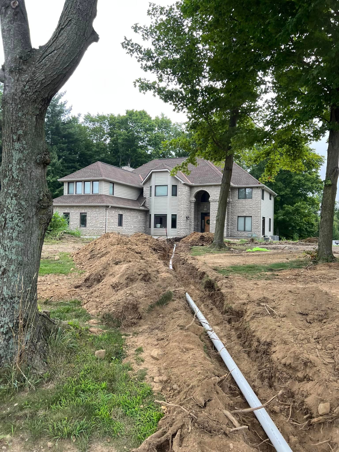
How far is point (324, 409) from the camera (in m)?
2.97
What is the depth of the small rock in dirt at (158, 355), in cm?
394.5
